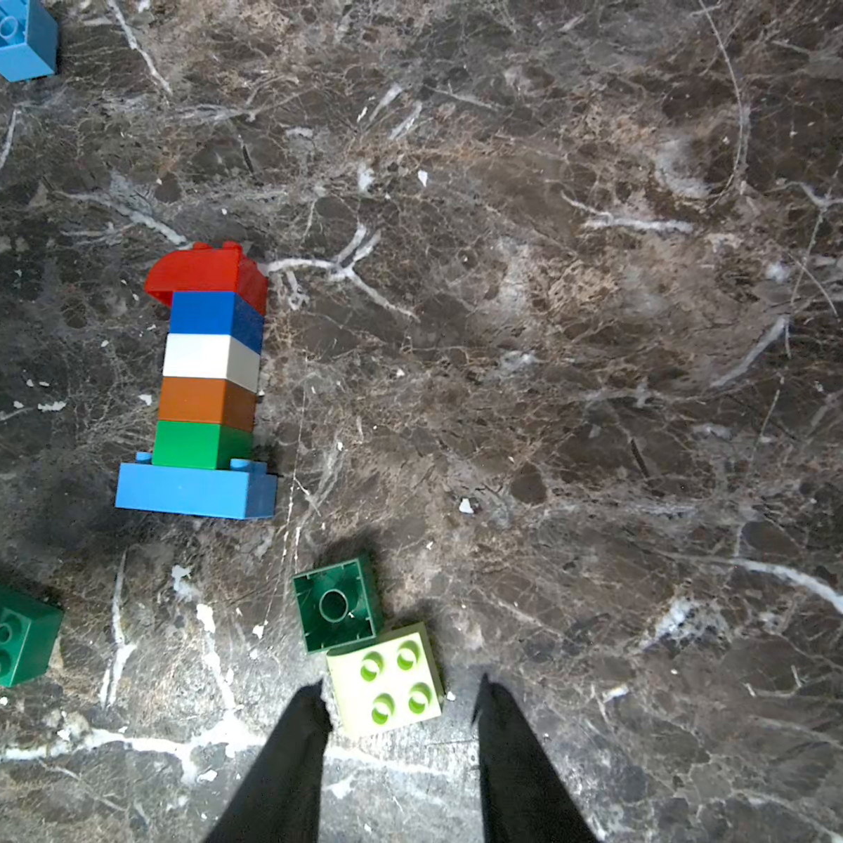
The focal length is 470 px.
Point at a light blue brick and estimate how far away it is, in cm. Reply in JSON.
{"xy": [235, 493], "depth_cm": 20.8}
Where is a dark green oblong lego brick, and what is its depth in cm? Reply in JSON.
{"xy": [334, 589], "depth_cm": 20.5}
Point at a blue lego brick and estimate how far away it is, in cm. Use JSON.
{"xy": [20, 30], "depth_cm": 27.6}
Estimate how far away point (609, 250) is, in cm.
22.5
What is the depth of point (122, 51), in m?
0.286
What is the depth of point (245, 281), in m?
0.229
